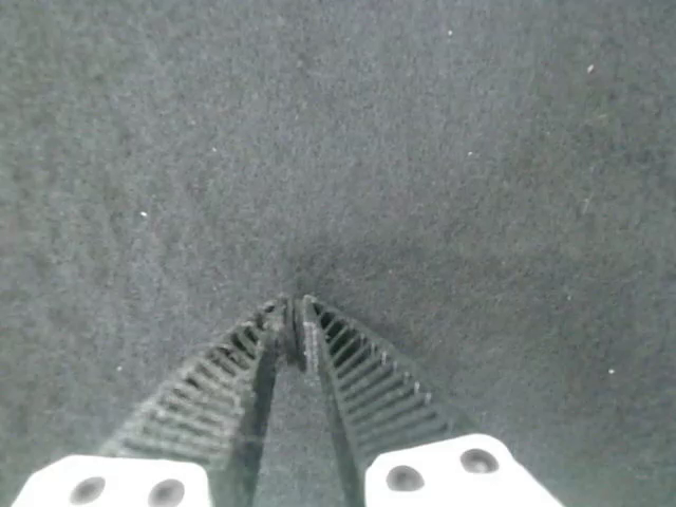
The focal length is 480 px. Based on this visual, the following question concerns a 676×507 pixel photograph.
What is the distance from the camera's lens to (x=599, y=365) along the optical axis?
13.6 centimetres

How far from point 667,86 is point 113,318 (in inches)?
6.17

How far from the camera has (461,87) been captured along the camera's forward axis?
4.80 inches

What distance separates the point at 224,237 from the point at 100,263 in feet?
0.11

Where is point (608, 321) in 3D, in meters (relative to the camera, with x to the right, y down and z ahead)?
(0.077, 0.021, 0.133)

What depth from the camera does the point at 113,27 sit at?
118mm

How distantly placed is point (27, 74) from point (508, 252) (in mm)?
132

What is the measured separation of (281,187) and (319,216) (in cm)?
1.3

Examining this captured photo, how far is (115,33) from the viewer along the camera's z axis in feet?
0.39

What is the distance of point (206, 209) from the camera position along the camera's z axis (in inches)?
5.00

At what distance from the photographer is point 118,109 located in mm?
122

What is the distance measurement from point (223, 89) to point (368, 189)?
0.147ft

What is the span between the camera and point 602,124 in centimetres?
12.4

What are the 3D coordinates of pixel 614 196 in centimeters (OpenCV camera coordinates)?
(7.5, -1.3, 12.7)

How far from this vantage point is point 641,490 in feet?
0.47

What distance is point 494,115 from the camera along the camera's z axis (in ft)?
0.40

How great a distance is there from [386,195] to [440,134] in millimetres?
21

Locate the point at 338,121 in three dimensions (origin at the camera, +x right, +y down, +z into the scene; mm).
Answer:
(2, -32, 123)
